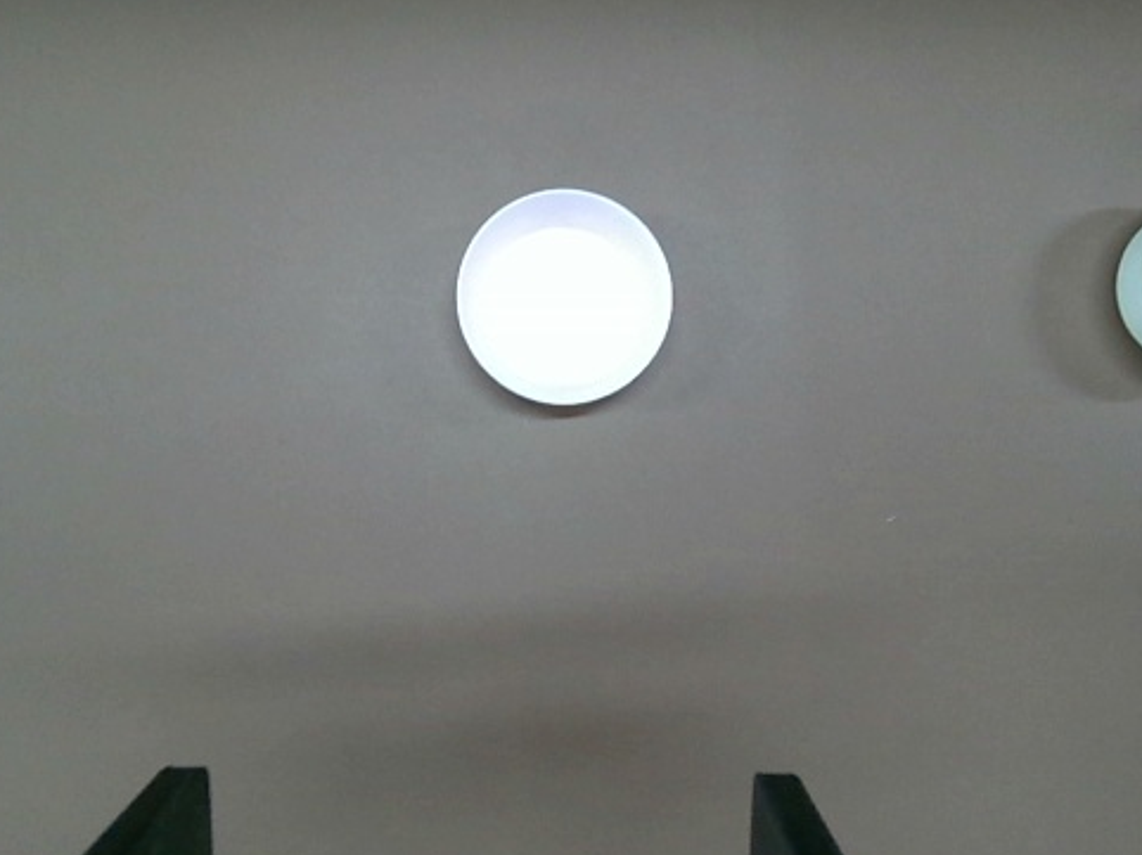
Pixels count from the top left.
Check whether the width of the white bowl seen at (565, 280) is under 260 mm.
Yes

